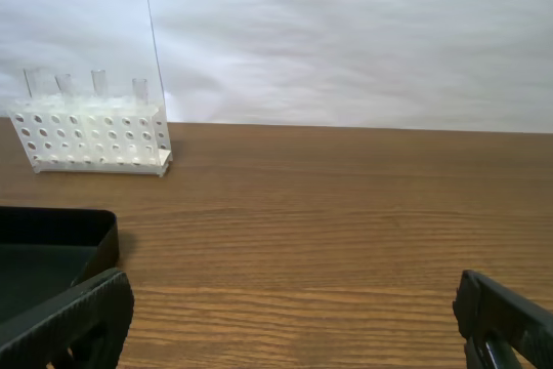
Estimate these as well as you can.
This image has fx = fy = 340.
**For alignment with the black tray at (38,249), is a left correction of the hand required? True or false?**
true

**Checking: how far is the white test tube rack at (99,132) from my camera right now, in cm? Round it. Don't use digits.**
forty-two centimetres

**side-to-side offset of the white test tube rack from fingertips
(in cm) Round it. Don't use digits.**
left twenty-seven centimetres

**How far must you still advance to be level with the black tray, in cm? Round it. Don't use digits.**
sixteen centimetres

